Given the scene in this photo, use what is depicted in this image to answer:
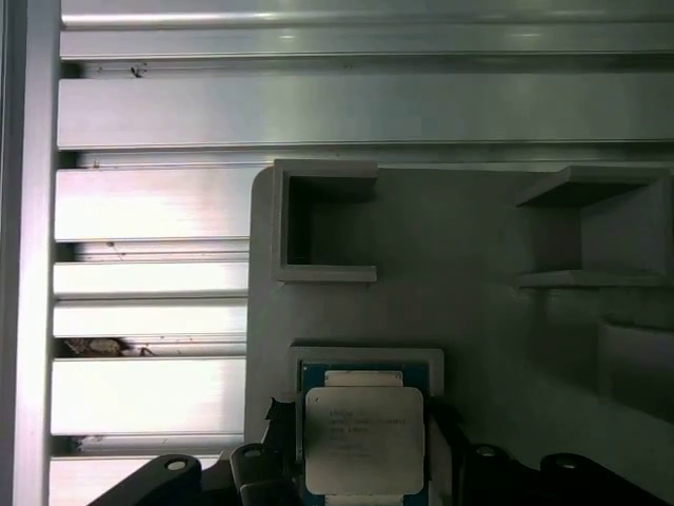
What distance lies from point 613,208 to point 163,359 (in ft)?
0.60

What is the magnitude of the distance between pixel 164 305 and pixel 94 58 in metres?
0.11

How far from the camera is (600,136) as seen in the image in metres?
0.18

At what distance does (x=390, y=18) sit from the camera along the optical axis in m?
0.18

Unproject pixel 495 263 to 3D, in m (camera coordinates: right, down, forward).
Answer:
(0.064, 0.002, 0.167)

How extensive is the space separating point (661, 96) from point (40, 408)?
11.61 inches

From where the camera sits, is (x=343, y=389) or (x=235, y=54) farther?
(x=235, y=54)

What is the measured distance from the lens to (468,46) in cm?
18.1

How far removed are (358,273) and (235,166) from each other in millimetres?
83

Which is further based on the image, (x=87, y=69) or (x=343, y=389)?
(x=87, y=69)

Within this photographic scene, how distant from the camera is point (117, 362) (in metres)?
0.17

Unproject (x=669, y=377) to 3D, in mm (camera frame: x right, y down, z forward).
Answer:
(109, 39, 134)

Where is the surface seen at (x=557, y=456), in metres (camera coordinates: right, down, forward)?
(0.057, 0.051, 0.105)

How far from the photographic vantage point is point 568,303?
0.548ft

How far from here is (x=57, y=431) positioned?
17.0cm

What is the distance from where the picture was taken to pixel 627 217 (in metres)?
0.14

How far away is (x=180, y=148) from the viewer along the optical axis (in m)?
0.18

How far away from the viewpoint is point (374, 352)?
0.16 metres

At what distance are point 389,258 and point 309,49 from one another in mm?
98

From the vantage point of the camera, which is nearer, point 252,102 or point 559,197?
point 559,197

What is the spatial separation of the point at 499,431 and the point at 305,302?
93 millimetres
